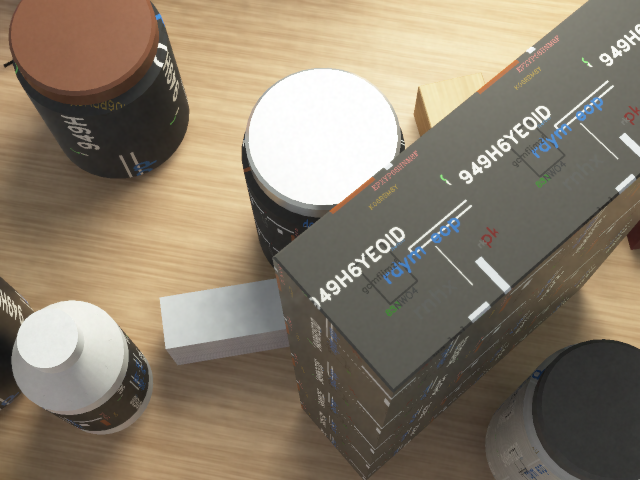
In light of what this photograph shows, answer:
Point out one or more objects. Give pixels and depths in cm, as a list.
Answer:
- block [223,322]: 56.6 cm

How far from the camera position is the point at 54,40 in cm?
54.6

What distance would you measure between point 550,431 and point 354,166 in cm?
15.9

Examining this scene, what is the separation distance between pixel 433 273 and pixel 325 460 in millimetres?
302

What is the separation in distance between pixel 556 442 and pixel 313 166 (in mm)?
176

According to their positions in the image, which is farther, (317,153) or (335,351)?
(317,153)

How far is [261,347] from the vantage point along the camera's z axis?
1.961ft

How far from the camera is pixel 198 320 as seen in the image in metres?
0.57

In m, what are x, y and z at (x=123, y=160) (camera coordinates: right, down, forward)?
(-0.123, -0.050, 0.614)

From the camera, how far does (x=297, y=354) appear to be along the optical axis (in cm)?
43.2

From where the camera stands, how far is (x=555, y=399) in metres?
0.45

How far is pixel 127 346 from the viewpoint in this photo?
1.742 ft

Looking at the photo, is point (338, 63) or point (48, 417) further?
point (338, 63)

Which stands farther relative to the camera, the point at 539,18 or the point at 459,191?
the point at 539,18

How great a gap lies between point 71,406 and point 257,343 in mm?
123

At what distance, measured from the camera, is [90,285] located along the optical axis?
2.042 ft

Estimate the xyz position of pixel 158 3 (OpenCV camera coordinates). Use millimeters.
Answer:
(-113, -166, 689)

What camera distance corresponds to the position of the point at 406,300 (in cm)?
30.8
